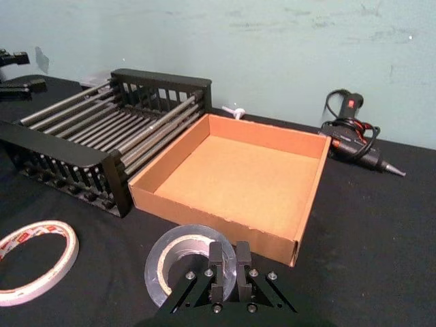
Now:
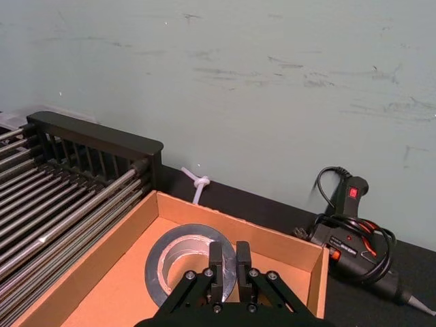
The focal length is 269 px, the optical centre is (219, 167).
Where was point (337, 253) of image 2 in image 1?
[337, 142]
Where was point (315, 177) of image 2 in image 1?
[325, 100]
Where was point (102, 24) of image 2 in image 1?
out of view
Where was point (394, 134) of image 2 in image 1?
[381, 57]
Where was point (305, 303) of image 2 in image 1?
[315, 173]
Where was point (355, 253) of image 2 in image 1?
[350, 140]
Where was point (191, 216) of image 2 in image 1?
[233, 131]
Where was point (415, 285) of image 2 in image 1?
[395, 163]
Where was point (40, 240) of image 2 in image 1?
[150, 128]
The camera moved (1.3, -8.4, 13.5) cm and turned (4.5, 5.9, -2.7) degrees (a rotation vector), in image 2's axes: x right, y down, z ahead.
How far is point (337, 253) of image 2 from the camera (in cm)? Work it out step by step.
Same point in image 1: (337, 142)
Lens distortion: small
Without the rotation = (337, 142) rotated by (-4.5, -5.9, 2.7) degrees = (305, 168)
Parallax in y = 168 - 253 = -85 px
Pixels from centre = 168 - 167 = 1 px
Depth = (focal length * move down - pixels from centre * move ahead) / parallax = (269 * (-8.4) - 1 * 13.5) / (-85) = (-2259.6 - 13.5) / (-85) = -2273.1 / (-85) = 26.7 cm
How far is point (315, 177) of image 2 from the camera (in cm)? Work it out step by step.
Same point in image 1: (325, 100)
Lens distortion: small
Without the rotation = (325, 100) rotated by (-4.5, -5.9, 2.7) degrees = (295, 128)
Parallax in y = 128 - 177 = -49 px
Pixels from centre = 128 - 167 = -39 px
Depth = (focal length * move down - pixels from centre * move ahead) / parallax = (269 * (-8.4) - (-39) * 13.5) / (-49) = (-2259.6 - (-526.5)) / (-49) = -1733.1 / (-49) = 35.4 cm
